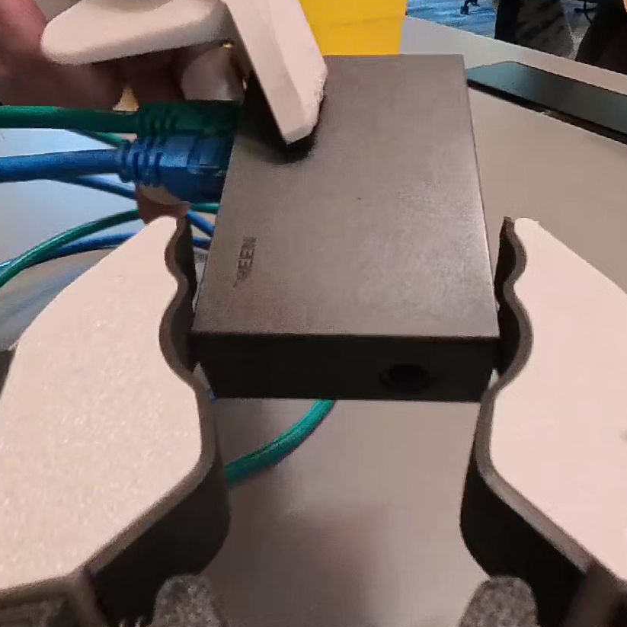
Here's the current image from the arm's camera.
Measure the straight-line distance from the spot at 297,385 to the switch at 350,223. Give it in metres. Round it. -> 0.03m
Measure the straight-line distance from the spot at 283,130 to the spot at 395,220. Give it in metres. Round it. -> 0.03m
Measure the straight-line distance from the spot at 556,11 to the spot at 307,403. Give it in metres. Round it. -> 2.87m
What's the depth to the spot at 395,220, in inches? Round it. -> 5in
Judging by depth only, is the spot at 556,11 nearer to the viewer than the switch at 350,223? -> No
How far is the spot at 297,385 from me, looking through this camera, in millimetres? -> 112mm
